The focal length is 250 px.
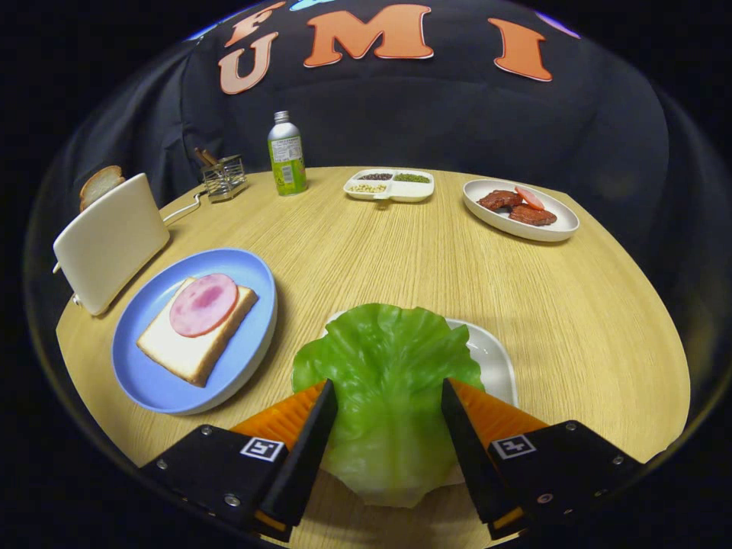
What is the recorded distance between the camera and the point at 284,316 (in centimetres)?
21.2

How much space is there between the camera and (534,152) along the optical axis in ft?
1.557

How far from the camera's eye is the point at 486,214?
30.6 cm

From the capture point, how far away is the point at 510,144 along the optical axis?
486mm

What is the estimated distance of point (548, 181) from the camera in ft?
1.681

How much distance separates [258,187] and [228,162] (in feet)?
0.373

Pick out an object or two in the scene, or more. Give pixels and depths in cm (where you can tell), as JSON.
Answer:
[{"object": "round wooden table", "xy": [390, 252], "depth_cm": 28.2}, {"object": "big green lettuce leaf", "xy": [386, 380], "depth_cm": 12.9}, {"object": "divided white dish", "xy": [390, 186], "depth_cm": 41.7}, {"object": "blue plate", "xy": [154, 380]}, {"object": "green bottle", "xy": [286, 157], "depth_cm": 39.8}, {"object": "wire holder", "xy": [224, 178]}]

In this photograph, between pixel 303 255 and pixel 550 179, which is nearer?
pixel 303 255

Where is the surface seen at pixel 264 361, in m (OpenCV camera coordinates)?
(-0.080, 0.076, 0.172)

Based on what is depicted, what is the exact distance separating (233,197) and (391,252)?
447 mm

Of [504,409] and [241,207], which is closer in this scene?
[504,409]

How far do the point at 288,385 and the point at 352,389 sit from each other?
0.183 feet

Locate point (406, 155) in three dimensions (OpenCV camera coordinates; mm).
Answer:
(104, -376, 611)

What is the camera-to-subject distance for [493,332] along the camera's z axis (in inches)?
7.01

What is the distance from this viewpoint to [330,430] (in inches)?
4.21

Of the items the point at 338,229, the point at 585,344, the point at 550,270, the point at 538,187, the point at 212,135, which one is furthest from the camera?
the point at 212,135

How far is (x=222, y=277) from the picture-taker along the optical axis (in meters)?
0.220

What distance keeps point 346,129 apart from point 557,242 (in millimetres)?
630
